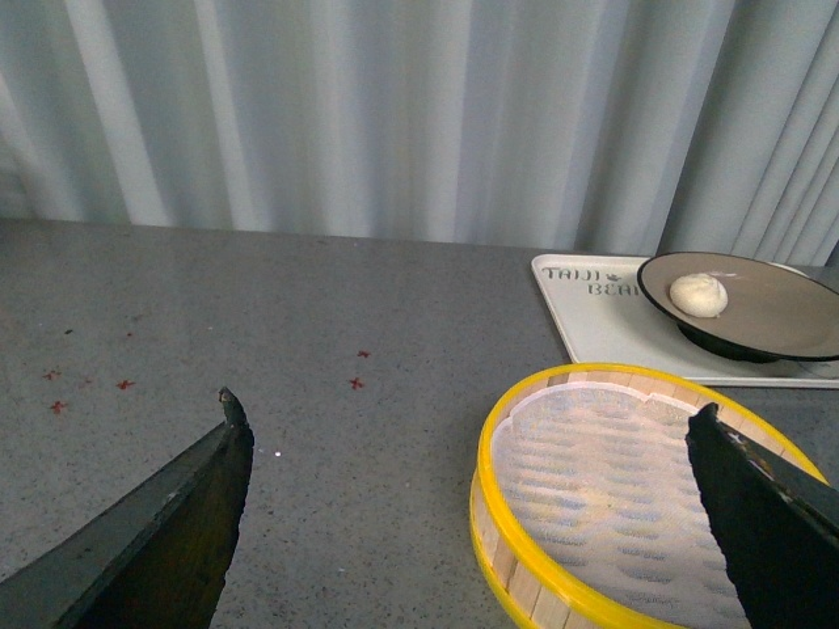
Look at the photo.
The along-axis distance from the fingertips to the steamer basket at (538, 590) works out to 9 cm.
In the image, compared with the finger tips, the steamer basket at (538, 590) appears lower.
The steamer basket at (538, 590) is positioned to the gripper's right.
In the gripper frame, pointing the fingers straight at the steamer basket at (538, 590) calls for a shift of 5 cm right and 19 cm down.
